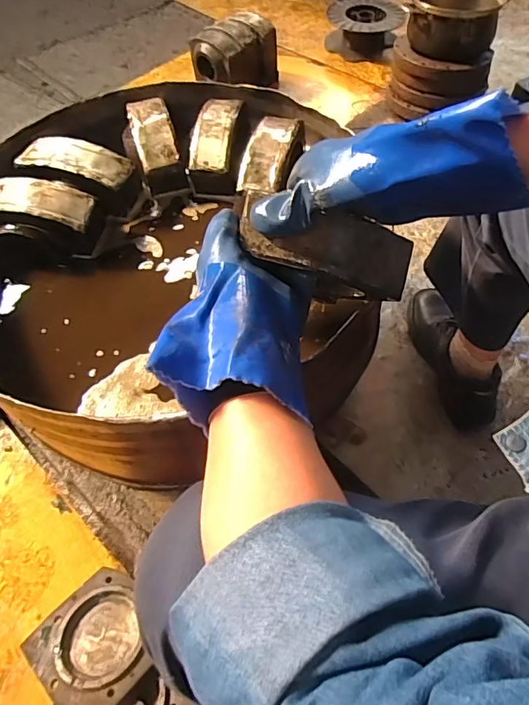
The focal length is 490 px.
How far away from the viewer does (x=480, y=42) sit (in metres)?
1.107

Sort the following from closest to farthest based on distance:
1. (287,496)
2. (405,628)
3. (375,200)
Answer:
(405,628), (287,496), (375,200)

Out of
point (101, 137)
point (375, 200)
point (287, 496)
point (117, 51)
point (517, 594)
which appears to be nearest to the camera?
point (287, 496)

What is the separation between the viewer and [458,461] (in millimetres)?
838

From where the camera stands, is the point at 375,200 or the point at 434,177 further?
the point at 375,200

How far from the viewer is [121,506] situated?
0.850m

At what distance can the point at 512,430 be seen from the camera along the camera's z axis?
44.6 centimetres

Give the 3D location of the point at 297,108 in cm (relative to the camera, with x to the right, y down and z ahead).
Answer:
(5.3, -39.6, 74.8)

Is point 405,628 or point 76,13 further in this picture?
point 76,13

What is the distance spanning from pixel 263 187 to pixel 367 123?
81.1 centimetres

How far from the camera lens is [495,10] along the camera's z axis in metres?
1.028

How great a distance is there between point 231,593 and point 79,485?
718 millimetres

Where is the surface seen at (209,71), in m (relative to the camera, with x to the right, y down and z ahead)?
(-0.158, -0.814, 1.337)

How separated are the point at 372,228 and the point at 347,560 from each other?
0.275m

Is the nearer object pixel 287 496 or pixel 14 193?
pixel 287 496

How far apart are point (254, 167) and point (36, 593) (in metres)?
0.746

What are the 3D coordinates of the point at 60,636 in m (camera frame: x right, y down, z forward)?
(-0.292, 0.405, 0.784)

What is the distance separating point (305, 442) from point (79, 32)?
6.794 ft

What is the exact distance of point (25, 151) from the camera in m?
0.720

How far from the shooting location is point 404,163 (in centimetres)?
32.9

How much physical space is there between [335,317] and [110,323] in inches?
11.31

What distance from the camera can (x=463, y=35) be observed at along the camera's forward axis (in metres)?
1.089

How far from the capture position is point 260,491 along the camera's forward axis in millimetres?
273
